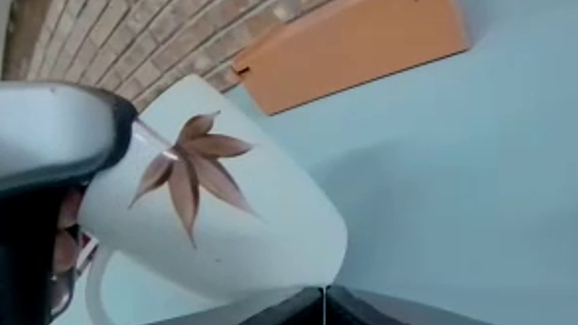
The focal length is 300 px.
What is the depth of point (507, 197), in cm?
12.2
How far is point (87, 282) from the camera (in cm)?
29.4
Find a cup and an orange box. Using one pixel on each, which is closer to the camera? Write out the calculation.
Cup: at (206, 201), depth: about 10.5 cm
Orange box: at (403, 20), depth: about 23.0 cm
Comparison: 10.5 < 23.0
Closer to the camera: cup
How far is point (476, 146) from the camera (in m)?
0.15
